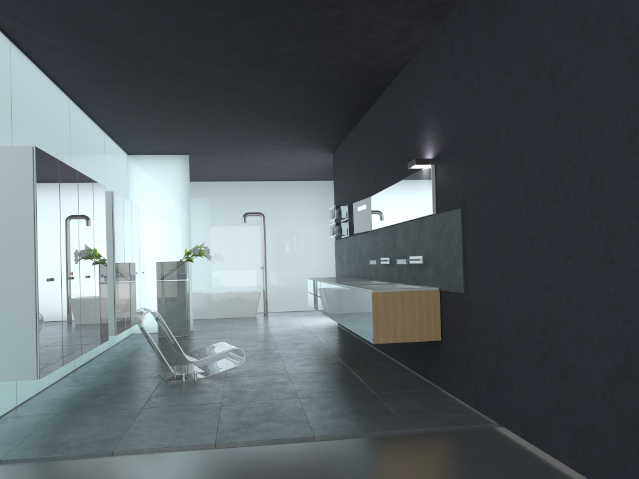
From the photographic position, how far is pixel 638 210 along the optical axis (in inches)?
114

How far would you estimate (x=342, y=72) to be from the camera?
699 cm

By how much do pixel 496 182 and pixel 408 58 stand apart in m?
2.74

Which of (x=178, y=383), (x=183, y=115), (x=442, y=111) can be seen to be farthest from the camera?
(x=183, y=115)

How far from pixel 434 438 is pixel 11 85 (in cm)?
537

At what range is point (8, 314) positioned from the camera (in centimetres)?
519

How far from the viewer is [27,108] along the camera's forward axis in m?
6.16

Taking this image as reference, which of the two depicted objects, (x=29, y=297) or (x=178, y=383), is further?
(x=178, y=383)

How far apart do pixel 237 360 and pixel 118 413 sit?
6.90 feet

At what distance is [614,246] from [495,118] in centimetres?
175

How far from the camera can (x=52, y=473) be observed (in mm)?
3831

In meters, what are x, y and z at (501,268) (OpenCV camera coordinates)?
(1.46, 0.14, 4.45)

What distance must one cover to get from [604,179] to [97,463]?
12.7 feet

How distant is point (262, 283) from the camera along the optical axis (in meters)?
15.8

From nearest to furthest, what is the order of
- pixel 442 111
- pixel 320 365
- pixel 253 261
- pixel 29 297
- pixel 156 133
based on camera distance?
1. pixel 29 297
2. pixel 442 111
3. pixel 320 365
4. pixel 156 133
5. pixel 253 261

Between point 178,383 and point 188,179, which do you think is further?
point 188,179

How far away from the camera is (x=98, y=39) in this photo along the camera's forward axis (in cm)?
579

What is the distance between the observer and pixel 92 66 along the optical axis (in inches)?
258

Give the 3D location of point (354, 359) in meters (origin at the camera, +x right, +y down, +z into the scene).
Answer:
(0.49, 1.53, 7.82)

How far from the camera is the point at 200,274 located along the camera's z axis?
15554mm

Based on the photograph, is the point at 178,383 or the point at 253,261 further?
the point at 253,261

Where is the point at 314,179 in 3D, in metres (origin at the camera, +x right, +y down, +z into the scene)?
(-0.15, -2.08, 15.90)

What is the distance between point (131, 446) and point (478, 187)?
11.7ft
